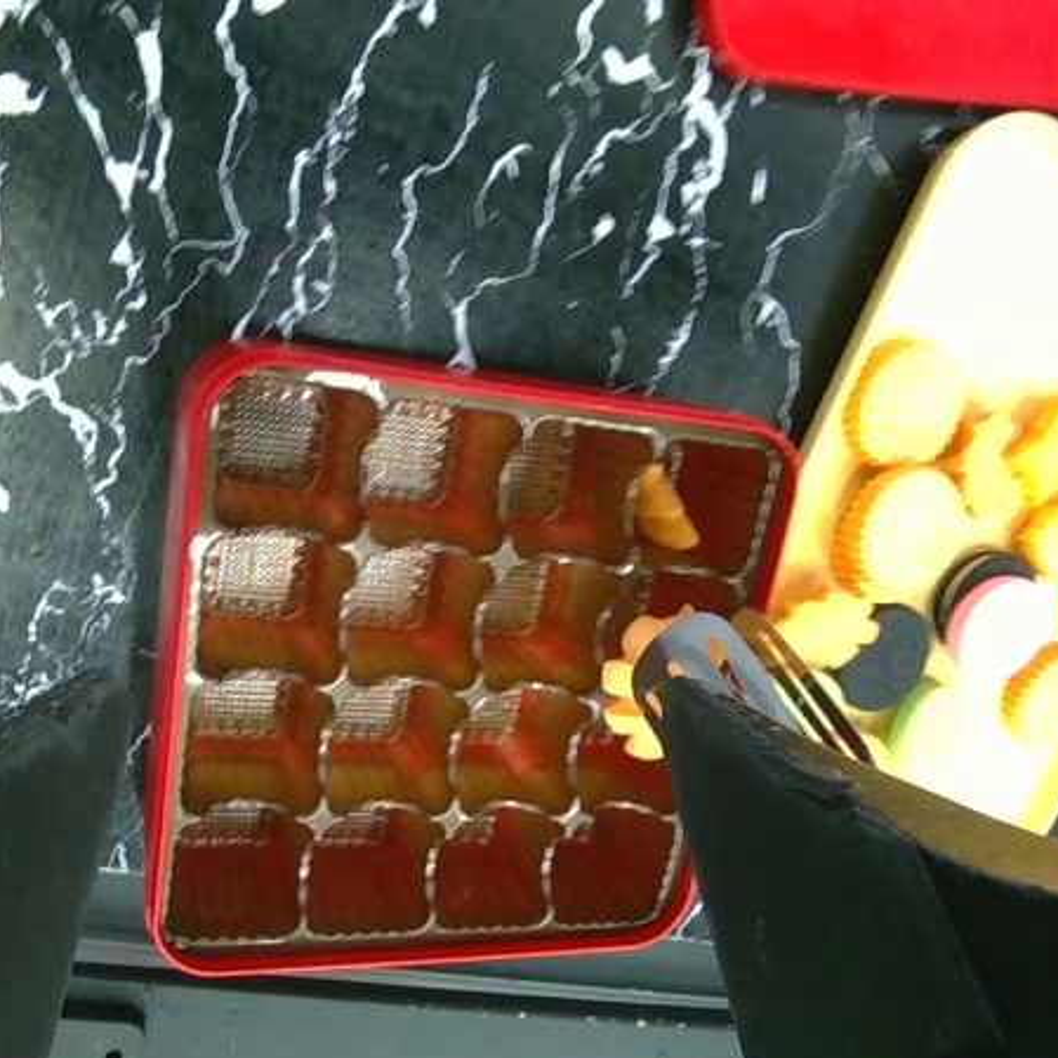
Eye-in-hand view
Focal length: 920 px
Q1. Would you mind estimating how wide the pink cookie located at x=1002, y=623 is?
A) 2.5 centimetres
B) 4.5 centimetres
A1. B

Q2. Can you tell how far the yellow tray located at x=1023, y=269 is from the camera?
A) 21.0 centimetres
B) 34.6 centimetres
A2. B

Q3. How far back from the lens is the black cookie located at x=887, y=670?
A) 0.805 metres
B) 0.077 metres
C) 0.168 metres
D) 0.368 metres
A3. D

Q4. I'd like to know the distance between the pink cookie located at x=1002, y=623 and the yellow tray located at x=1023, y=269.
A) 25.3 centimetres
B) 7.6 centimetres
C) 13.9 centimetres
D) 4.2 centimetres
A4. C

